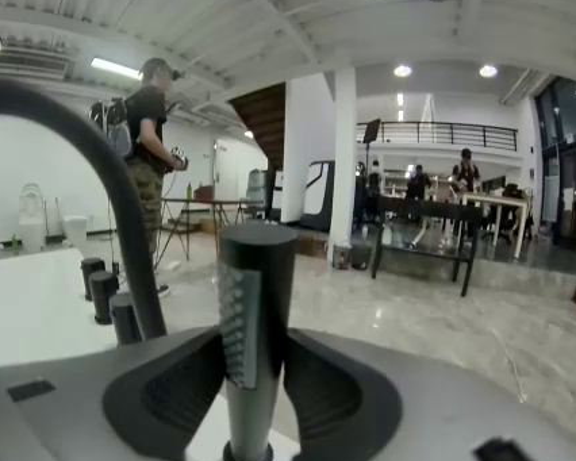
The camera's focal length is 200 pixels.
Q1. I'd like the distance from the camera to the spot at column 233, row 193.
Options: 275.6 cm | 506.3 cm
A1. 506.3 cm

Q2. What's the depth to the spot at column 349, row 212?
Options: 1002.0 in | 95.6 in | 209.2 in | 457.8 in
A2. 95.6 in

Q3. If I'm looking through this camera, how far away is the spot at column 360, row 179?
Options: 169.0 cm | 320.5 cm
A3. 320.5 cm

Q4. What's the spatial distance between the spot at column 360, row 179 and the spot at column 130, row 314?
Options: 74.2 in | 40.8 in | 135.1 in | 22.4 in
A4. 135.1 in

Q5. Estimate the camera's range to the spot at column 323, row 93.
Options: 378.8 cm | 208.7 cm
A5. 378.8 cm

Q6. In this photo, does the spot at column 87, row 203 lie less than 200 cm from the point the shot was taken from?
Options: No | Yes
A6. No

